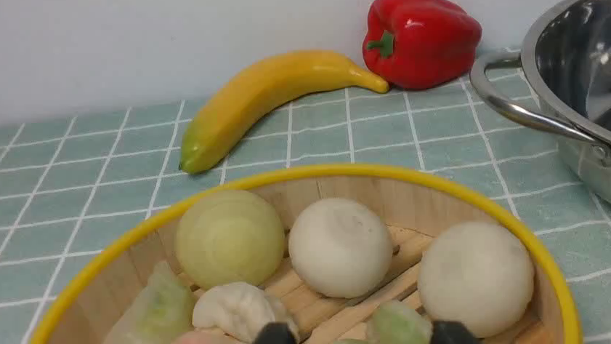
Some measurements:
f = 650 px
Prompt: Let me know the depth of the spot at 78,179.
Response: 49.3 centimetres.

Prompt: i need the depth for the spot at 131,144
Response: 52.4 centimetres.

Prompt: How far apart are the spot at 398,127 and the spot at 556,84 in real space, point to point?
Response: 11.6 centimetres.

